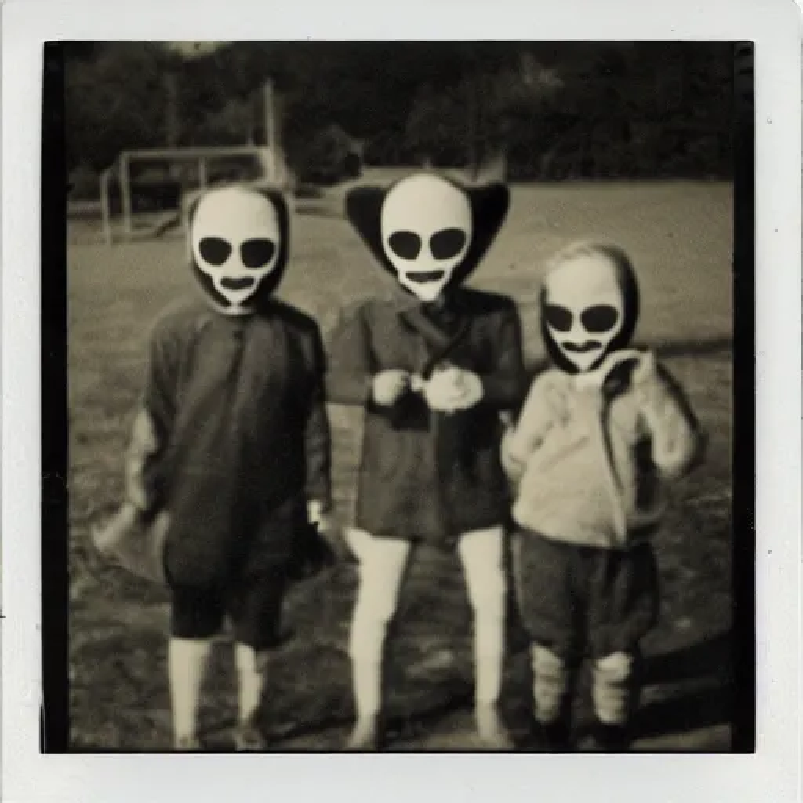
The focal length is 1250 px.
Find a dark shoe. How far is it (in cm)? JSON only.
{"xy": [609, 739], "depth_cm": 261.0}
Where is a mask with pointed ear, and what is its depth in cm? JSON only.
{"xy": [428, 229], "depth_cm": 261.2}
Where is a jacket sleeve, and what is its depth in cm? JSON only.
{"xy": [152, 421], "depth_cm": 261.1}
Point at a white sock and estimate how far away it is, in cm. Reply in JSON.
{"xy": [187, 683], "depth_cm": 261.0}
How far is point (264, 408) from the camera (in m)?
2.600
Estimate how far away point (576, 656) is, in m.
2.604
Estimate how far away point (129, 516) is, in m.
2.610
